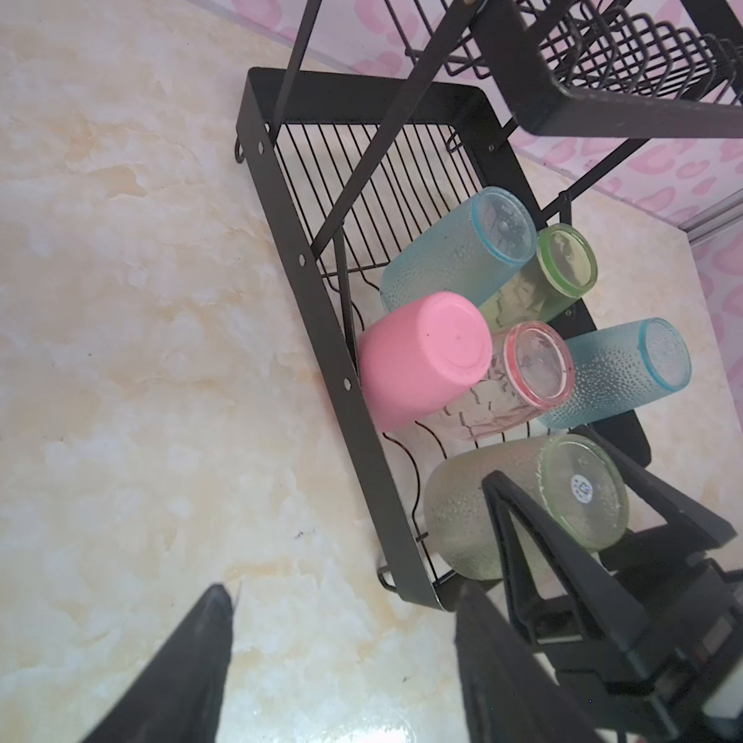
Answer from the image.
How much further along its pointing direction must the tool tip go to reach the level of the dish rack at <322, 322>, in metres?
around 0.231 metres
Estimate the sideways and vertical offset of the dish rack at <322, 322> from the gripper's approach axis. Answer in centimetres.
left by 1.5 centimetres; down by 2.2 centimetres
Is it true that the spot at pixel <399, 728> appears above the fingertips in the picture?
no
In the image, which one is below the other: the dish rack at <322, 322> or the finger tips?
the finger tips
